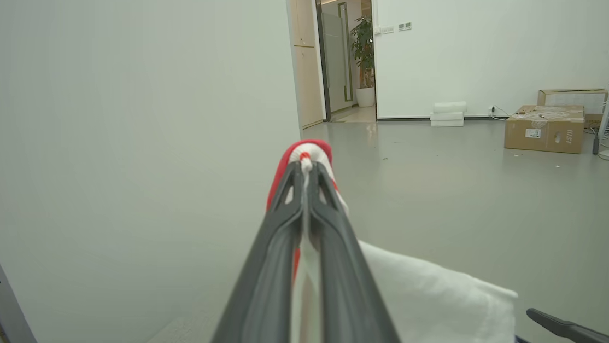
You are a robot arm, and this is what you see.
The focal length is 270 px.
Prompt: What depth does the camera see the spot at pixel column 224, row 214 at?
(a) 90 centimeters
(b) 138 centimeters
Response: a

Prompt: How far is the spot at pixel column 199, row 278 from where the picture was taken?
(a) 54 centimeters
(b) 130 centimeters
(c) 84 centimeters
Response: c

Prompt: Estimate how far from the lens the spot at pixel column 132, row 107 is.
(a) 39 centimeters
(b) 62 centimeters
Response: b

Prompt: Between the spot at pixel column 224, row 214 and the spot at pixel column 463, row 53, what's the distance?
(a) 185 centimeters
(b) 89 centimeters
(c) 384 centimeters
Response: c

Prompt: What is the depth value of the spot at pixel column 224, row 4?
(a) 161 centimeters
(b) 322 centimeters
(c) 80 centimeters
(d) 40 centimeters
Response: c

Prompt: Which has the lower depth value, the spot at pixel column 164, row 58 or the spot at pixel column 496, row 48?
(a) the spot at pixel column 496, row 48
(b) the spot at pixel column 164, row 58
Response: b

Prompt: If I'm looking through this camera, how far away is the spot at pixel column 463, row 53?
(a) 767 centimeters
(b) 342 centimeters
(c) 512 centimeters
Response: b

